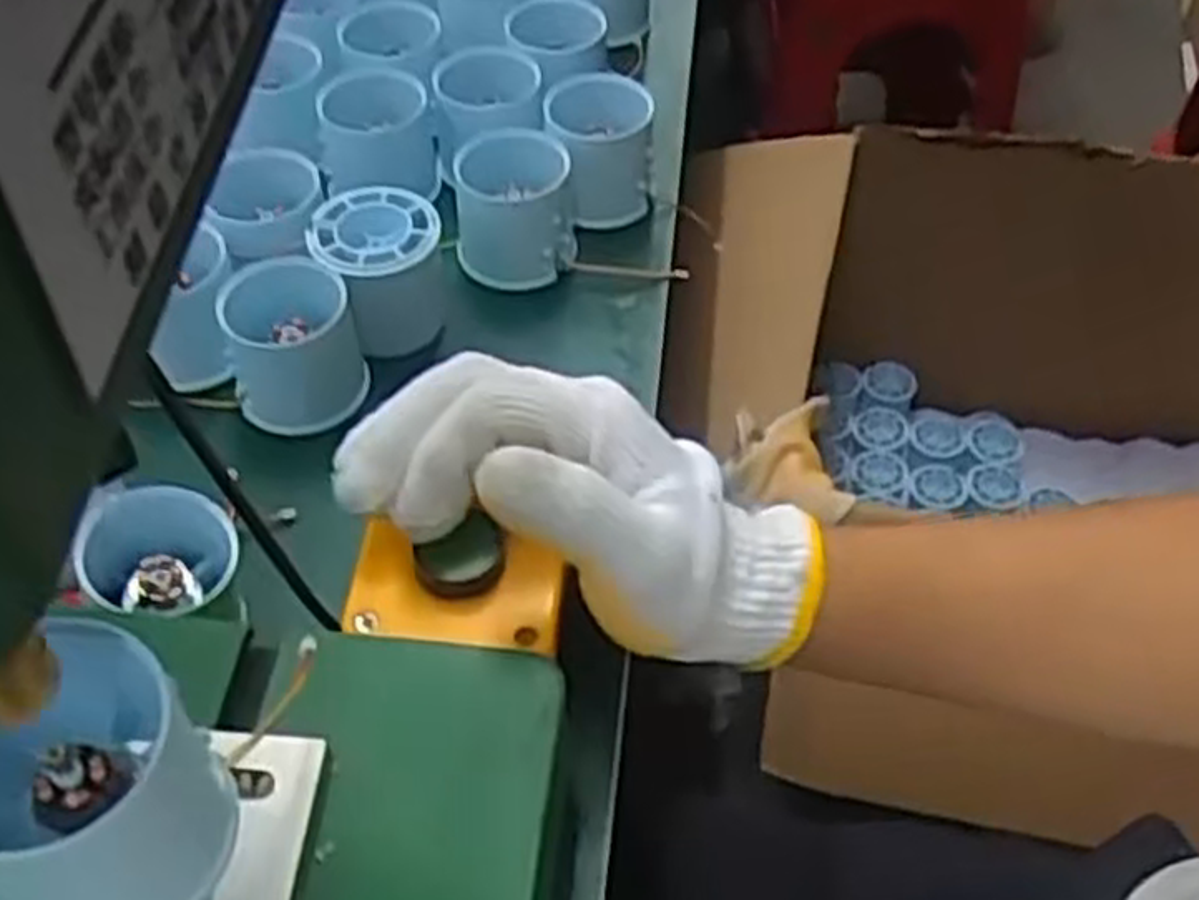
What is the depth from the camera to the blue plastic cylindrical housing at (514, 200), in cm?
56.6
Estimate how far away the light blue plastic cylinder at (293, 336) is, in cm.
51.5
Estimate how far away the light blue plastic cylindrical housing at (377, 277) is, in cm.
54.1
